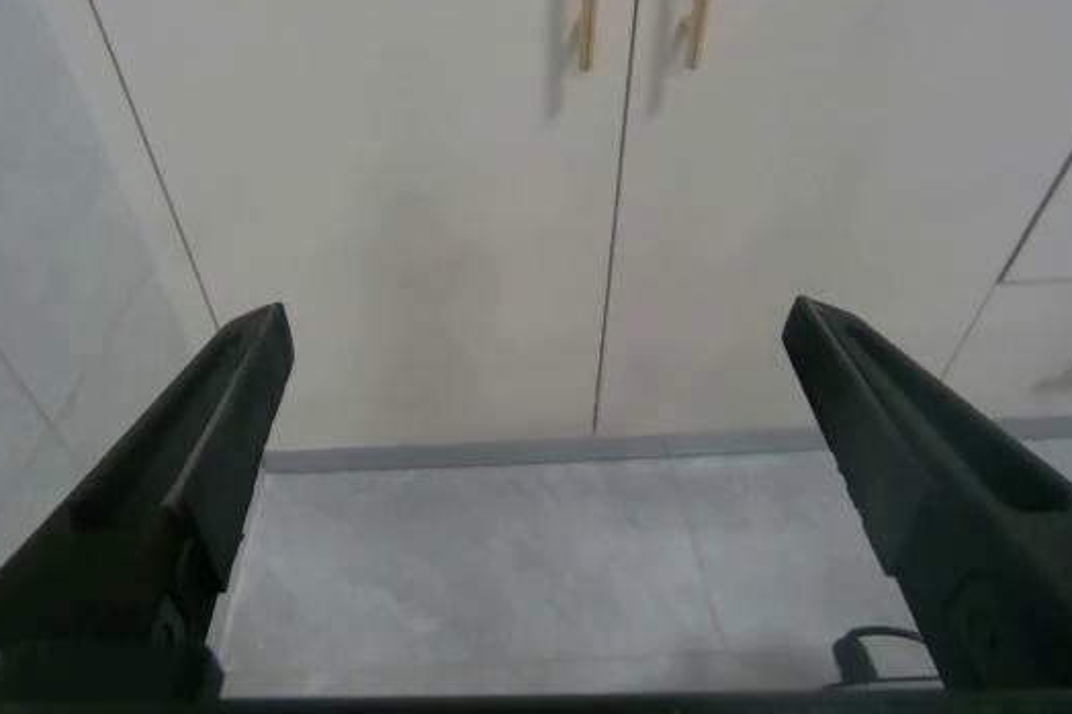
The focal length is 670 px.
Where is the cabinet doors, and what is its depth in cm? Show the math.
Position in the image: (434, 183)
Endpoints: (179, 212), (610, 212)
Size in the image = 610 - 179 = 431 px
Actual size ≈ 38.8 cm
Depth = focal length · actual size / size in the image = 670 · 38.8 / 431 = 60.3 cm
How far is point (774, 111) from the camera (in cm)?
55.6
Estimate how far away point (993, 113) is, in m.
0.566
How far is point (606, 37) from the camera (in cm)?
51.0
